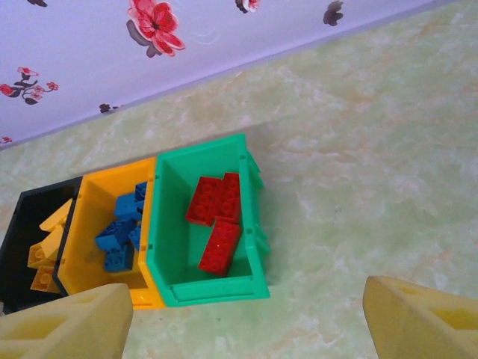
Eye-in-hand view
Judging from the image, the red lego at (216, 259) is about 2.5 inches long.
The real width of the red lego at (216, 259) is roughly 1.3 inches.
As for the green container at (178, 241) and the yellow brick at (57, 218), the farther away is the yellow brick.
